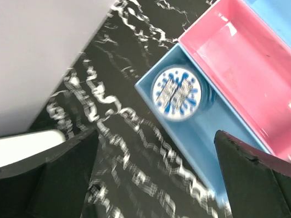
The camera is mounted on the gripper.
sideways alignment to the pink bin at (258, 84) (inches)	5 to the right
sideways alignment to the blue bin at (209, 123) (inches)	3 to the right
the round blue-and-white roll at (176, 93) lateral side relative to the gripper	right
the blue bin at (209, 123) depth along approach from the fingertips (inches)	4
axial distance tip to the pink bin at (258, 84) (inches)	5
